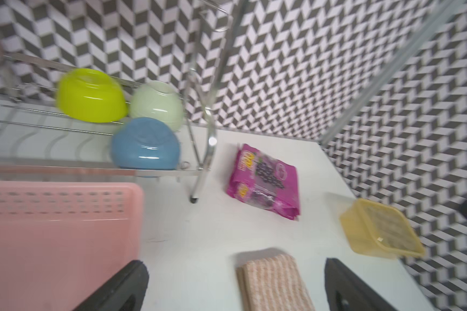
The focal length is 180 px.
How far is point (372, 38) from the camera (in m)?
0.51
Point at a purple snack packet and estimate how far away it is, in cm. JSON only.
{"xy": [263, 179], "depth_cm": 40.5}
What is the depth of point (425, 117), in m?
0.50
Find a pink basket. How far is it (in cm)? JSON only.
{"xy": [39, 240], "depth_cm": 24.8}
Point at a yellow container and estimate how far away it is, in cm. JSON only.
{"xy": [370, 235], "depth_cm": 39.2}
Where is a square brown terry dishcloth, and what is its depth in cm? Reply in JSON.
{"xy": [272, 287], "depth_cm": 31.4}
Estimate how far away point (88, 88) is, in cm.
33.0
